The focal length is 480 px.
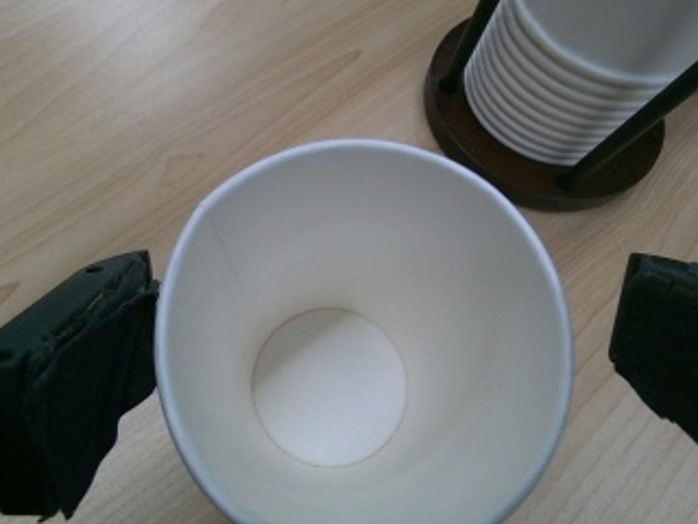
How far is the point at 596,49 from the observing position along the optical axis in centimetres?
14.9

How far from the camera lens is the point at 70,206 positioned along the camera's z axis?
0.590ft

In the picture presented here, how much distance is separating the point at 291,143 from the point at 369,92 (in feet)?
0.150

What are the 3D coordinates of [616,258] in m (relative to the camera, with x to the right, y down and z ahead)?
(0.110, -0.001, 0.198)

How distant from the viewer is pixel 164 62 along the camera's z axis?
0.211m

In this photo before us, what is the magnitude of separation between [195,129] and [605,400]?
193 millimetres

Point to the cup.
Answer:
[365, 328]

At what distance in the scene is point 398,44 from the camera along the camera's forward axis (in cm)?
23.0

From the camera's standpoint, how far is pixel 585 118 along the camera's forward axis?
0.171m

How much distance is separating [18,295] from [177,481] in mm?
88

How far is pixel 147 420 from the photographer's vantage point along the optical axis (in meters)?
0.155

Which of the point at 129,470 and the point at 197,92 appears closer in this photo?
the point at 129,470

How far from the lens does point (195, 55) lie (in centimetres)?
21.4

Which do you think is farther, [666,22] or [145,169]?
[145,169]

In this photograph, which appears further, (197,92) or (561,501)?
(197,92)

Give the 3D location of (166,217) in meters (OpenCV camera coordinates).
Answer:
(-0.071, -0.017, 0.182)

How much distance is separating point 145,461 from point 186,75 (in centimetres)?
15.9

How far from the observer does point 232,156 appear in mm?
196
